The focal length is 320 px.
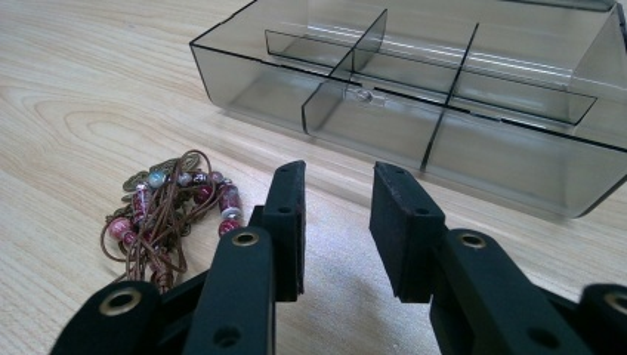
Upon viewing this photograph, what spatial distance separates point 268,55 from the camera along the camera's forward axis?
211 mm

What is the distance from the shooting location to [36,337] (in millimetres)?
112

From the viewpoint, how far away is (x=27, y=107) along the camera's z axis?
8.12 inches

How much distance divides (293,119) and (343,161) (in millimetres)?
34

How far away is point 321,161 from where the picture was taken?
162mm

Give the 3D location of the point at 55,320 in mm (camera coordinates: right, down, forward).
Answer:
(-93, 52, 115)

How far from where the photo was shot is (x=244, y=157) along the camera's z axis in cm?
16.6

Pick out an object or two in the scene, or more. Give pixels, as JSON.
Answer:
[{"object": "clear smoky plastic organiser box", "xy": [414, 104]}]

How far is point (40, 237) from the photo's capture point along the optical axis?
14.0 centimetres

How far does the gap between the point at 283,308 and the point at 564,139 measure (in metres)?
0.109

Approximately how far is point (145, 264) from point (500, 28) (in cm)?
25.3

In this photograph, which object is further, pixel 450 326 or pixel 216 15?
pixel 216 15

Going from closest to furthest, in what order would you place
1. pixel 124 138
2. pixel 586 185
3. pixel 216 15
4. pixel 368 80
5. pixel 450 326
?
pixel 450 326, pixel 586 185, pixel 124 138, pixel 368 80, pixel 216 15

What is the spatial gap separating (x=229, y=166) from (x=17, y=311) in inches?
3.84

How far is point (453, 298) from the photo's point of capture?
0.214ft

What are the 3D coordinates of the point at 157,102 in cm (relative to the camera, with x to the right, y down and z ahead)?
(-9.8, -4.7, 20.2)

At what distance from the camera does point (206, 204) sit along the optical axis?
0.143 m

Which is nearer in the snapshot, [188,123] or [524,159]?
[524,159]
